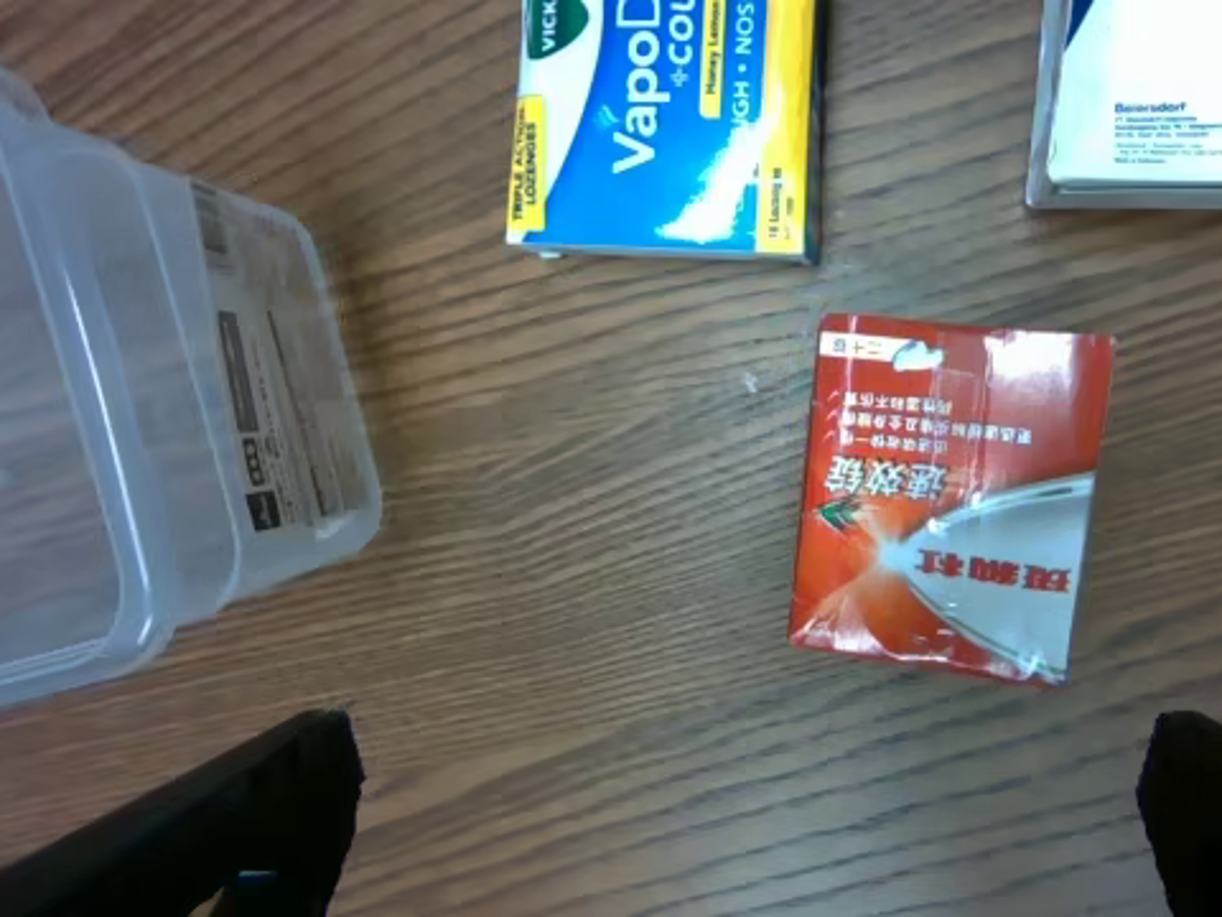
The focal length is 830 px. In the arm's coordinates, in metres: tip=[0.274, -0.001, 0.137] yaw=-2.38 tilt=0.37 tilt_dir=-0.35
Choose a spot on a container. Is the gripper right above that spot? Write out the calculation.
Container: at (154, 475)
Where the gripper would land: (818, 548)
Gap right in the image ~ -0.131 m
Gap up in the image ~ 0.022 m
Image right, in the arm's axes = (cos(yaw), sin(yaw)) = (cos(-2.38), sin(-2.38)) = (-0.724, -0.690)
Image up, in the arm's axes = (-sin(yaw), cos(yaw)) = (0.690, -0.724)
Move = gap right * image right + gap up * image up = -0.131 * (-0.724, -0.690) + 0.022 * (0.690, -0.724) = (0.110, 0.074) m
Target = tip + move = (0.274, -0.001) + (0.110, 0.074) = (0.384, 0.073) m
Length of the move = sqrt(0.110**2 + 0.074**2) = 0.133 m
Lined up (within 0.02 m)? 0.133 >= 0.02, so no
